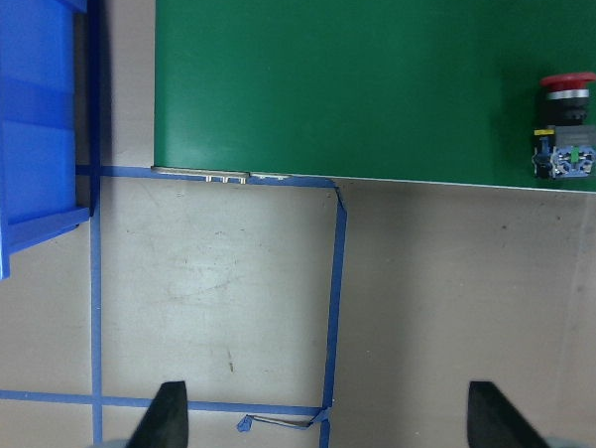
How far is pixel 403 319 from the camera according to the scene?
0.468 m

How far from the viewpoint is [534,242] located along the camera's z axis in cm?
45.7

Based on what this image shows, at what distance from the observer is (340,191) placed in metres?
0.448

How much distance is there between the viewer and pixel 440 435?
488 millimetres

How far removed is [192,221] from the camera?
17.77 inches

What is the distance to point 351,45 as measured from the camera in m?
0.361

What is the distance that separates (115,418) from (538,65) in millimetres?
521

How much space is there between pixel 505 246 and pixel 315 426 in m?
0.269

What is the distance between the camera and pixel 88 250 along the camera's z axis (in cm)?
45.5

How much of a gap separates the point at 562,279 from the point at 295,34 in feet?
1.157

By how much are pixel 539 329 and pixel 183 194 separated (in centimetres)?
38.4

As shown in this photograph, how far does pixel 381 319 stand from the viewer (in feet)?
1.535

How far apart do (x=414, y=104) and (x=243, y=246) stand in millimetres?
207

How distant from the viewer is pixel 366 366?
1.561 feet

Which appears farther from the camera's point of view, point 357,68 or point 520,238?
point 520,238

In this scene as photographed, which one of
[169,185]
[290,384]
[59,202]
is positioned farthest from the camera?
[290,384]

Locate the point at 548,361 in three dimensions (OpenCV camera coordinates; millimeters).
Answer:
(260, 142, 476)

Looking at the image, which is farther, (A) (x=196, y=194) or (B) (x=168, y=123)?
(A) (x=196, y=194)

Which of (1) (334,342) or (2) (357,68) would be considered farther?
(1) (334,342)

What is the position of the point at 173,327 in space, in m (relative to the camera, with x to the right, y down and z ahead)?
(-0.127, 0.105, 0.468)

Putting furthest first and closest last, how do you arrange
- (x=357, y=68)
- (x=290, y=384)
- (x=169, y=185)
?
(x=290, y=384) > (x=169, y=185) > (x=357, y=68)

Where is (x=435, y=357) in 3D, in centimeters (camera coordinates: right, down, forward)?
(14.2, 13.7, 47.5)

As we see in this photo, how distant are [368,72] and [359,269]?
19.1cm
